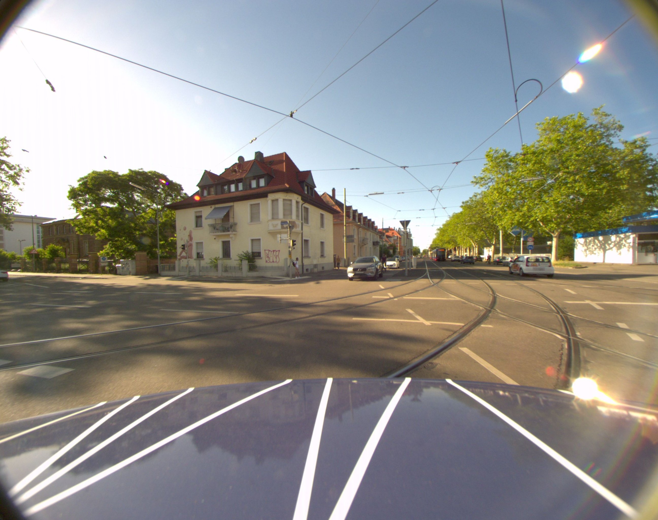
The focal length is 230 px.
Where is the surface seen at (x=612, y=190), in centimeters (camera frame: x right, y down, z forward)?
(2522, -646, 2065)

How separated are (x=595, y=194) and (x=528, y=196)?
30.7ft

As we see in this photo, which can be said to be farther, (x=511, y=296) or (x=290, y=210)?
(x=290, y=210)

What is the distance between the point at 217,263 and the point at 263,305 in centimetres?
1638

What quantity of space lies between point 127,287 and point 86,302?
6140 mm

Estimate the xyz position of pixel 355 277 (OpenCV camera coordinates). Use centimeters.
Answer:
(176, 102, 1623)

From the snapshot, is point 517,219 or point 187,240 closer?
point 187,240

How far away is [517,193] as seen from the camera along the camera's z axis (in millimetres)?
26428

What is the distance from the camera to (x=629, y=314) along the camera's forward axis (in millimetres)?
5747

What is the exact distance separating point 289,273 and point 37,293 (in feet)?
49.1

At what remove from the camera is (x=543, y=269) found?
1438cm

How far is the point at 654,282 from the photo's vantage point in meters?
12.6

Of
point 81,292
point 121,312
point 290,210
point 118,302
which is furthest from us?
point 290,210

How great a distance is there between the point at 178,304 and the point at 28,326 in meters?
3.45

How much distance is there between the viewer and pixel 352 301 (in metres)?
7.88

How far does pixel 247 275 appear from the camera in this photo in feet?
64.5

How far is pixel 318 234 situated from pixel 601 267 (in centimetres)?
2837

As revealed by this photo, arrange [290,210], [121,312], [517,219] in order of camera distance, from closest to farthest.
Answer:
[121,312], [290,210], [517,219]

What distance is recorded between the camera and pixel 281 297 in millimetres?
9832

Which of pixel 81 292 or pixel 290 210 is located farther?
pixel 290 210

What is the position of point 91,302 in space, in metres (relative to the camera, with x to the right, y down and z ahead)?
(-9.82, 1.65, 9.51)

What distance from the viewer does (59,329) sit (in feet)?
18.7

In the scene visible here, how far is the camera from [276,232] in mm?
20184
